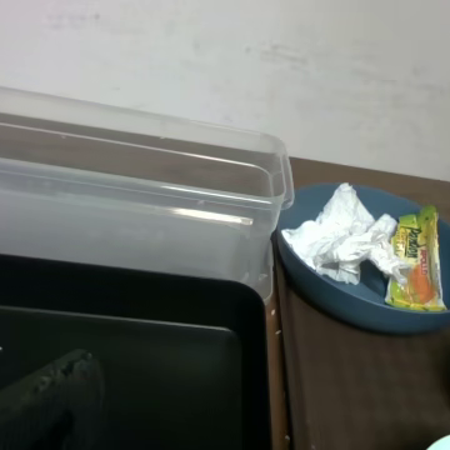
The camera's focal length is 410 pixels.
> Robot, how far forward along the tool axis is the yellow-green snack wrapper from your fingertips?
Approx. 311 mm.
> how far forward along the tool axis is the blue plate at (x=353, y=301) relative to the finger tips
Approx. 193 mm.
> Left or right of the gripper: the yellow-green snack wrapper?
Right.
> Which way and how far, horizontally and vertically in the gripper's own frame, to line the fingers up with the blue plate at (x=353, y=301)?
56 mm right; 124 mm down.
